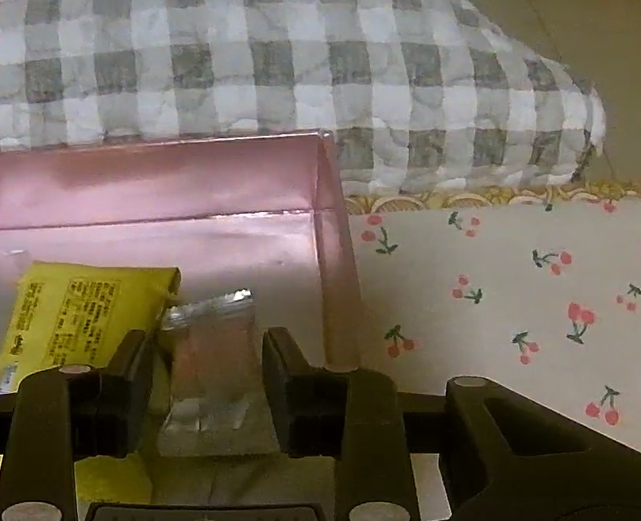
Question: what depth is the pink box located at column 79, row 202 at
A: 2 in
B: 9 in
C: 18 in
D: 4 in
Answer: B: 9 in

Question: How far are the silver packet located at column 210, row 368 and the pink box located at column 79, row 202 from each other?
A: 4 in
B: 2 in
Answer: A: 4 in

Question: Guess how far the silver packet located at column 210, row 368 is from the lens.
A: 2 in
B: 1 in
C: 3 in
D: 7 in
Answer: D: 7 in

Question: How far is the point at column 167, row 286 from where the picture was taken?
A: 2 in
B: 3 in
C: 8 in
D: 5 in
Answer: C: 8 in

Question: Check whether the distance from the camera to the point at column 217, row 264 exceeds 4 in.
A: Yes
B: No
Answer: A: Yes

